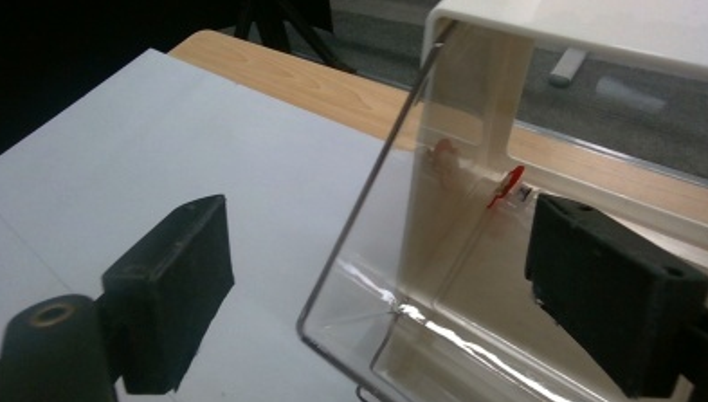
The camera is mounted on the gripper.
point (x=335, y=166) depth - 16 inches
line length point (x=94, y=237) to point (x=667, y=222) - 18 inches
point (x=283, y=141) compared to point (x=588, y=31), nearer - point (x=588, y=31)
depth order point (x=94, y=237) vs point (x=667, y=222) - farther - point (x=94, y=237)
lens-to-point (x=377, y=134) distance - 18 inches
